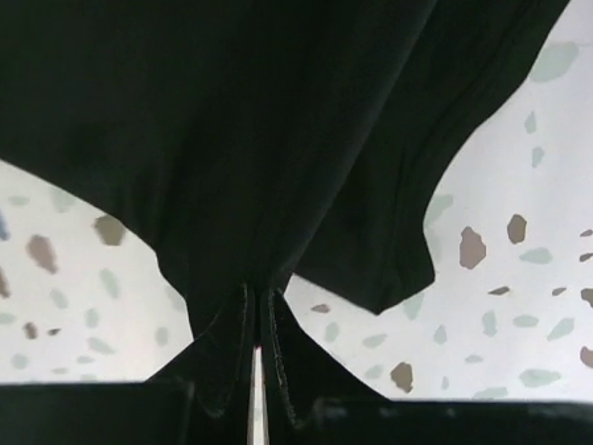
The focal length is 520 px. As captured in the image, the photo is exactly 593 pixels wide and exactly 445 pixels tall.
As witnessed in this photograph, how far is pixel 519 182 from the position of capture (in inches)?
8.78

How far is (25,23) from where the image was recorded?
196 mm

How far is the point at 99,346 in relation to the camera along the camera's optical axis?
0.26 m

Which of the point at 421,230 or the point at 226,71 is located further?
the point at 421,230

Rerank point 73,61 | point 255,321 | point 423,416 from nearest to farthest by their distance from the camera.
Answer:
1. point 423,416
2. point 255,321
3. point 73,61

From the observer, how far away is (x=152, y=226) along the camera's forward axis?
228 mm

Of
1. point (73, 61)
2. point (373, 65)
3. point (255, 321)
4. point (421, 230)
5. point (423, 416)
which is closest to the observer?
point (423, 416)

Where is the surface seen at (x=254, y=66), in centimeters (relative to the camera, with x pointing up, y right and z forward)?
(6.1, -1.7, 20.4)

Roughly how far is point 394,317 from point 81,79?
0.574 ft

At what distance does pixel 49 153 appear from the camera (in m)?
0.22

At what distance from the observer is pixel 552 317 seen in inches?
9.86

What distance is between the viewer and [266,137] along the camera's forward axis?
0.21m

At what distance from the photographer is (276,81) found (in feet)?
0.67

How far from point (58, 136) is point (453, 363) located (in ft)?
0.70

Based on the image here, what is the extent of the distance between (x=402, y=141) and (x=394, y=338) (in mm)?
99

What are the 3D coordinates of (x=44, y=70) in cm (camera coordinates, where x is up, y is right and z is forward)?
(6.1, -10.2, 20.4)

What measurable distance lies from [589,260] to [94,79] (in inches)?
8.95

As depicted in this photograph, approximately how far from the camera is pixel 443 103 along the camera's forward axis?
207mm

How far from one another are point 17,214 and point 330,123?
0.490 feet

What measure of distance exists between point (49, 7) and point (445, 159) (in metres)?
0.17

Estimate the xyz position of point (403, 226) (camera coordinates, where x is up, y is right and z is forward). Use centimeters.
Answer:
(-0.2, 4.6, 22.8)

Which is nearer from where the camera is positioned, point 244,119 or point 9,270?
point 244,119

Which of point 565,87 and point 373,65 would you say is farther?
point 565,87
